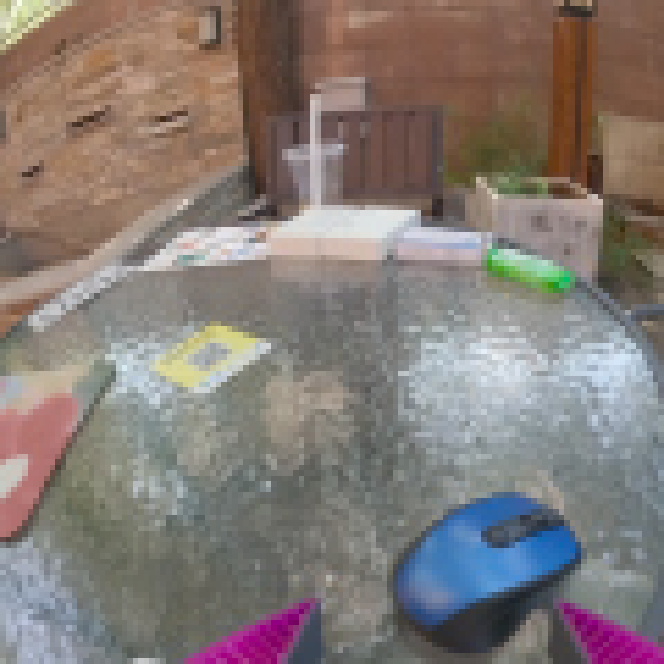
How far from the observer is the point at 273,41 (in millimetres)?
2735

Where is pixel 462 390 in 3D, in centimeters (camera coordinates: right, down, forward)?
(9.0, 3.9, 32.7)

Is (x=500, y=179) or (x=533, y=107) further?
(x=533, y=107)

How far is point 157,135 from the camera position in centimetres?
314.6

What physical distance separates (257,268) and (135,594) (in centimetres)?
41.2

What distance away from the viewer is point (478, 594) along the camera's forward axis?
165 millimetres

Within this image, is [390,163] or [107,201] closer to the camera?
[390,163]

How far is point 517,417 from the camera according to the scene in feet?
0.968

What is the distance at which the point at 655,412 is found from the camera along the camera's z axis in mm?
279

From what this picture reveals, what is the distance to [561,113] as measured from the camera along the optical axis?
6.213 ft

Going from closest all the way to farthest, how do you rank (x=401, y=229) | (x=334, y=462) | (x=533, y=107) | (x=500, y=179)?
1. (x=334, y=462)
2. (x=401, y=229)
3. (x=500, y=179)
4. (x=533, y=107)

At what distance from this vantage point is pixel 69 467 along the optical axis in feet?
1.032

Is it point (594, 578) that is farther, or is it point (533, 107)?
point (533, 107)

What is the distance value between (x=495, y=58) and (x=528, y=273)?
313.9cm

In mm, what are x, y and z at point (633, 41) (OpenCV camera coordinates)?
(1929, -2272, 2492)

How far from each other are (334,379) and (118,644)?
9.26 inches

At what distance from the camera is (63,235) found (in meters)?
3.536

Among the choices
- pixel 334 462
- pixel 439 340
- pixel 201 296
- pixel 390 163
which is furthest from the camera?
pixel 390 163

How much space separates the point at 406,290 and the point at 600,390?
214 millimetres

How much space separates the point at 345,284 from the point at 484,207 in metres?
1.443

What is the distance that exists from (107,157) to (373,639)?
385.0 cm

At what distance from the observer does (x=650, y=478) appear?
0.757ft

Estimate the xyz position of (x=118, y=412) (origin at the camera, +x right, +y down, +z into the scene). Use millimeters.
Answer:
(-176, 56, 364)
